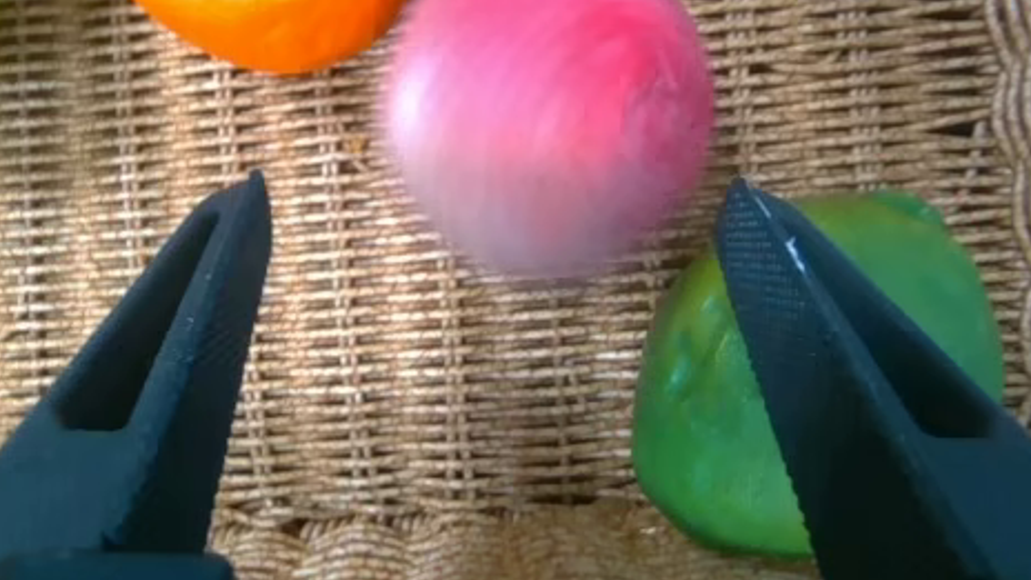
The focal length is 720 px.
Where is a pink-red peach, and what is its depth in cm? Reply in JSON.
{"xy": [552, 96], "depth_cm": 13.5}
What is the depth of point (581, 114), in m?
0.135
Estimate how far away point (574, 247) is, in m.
0.145
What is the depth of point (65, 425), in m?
0.083
